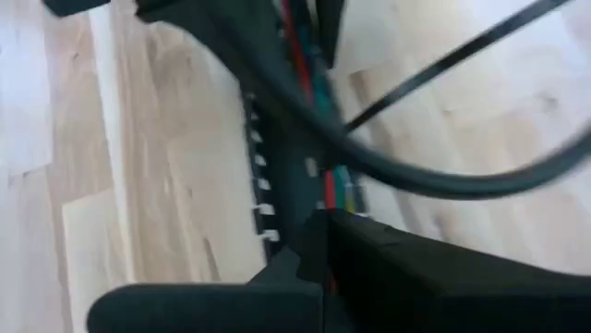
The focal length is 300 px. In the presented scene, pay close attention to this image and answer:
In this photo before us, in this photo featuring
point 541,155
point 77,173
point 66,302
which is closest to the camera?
point 541,155

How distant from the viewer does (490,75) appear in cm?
19.4

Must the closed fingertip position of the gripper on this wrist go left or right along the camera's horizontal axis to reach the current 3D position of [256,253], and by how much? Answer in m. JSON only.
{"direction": "left", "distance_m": 0.036}

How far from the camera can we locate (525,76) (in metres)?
0.189

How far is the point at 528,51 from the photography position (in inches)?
7.58

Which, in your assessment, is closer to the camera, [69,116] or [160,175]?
[160,175]

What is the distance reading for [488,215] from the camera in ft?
0.571

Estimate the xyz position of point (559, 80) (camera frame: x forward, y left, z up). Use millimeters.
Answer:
(185, -164, 55)

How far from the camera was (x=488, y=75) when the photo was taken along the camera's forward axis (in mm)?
194

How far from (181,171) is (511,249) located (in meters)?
0.215

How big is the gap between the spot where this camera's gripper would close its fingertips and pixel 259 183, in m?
0.094

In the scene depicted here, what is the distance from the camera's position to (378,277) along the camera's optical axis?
61 mm

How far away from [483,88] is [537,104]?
3.2cm

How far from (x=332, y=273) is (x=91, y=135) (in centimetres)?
23.6

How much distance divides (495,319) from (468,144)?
0.174 meters

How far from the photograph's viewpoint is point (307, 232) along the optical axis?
83 mm

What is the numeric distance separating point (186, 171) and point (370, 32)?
0.548 feet

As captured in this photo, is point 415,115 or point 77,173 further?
point 77,173

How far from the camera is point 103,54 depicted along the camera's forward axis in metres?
0.256

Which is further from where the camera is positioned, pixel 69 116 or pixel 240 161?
pixel 69 116

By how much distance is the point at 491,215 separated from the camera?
0.174m

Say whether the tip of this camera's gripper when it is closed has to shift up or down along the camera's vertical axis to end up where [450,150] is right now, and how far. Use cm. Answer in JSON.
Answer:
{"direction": "up", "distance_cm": 3.0}

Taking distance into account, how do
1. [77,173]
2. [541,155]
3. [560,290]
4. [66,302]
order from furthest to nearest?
[77,173]
[66,302]
[541,155]
[560,290]

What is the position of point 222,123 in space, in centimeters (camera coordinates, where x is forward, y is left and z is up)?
(22.2, 5.4, 3.3)

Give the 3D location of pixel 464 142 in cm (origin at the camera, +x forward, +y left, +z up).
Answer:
(18.7, -10.6, 1.6)

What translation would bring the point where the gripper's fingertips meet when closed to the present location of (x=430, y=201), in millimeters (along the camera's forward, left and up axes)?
(73, -72, -1)

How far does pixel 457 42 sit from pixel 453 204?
0.367 feet
